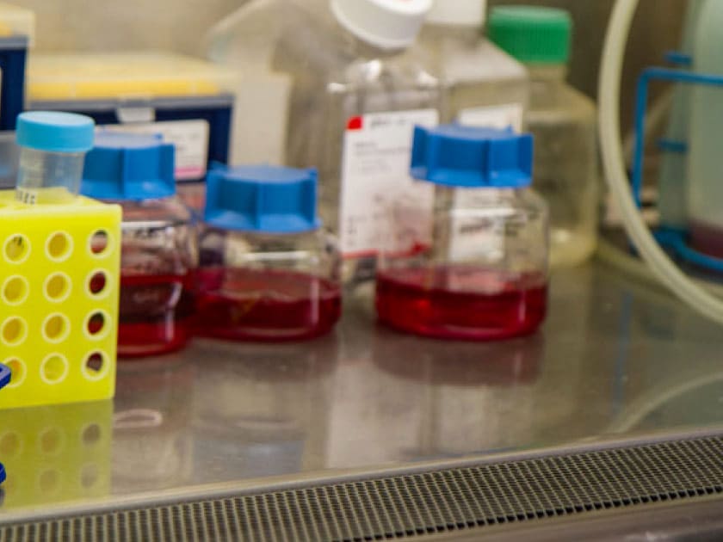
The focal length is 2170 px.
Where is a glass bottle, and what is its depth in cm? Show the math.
Location: (145, 241)
Edges: (129, 133), (164, 352)
Apparent size = sqrt((164 - 129)^2 + (352 - 133)^2) = 222 px
True size: about 10.9 cm
Depth = focal length * true size / apparent size = 2170 * 10.9 / 222 = 106.5 cm
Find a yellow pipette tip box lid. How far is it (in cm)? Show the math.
Location: (124, 76)
Edges: (27, 76), (236, 76)
Apparent size = 236 - 27 = 209 px
True size: about 10.9 cm
Depth = focal length * true size / apparent size = 2170 * 10.9 / 209 = 113.2 cm
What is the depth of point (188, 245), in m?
1.090
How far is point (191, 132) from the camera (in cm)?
114.3
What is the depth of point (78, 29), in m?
1.228
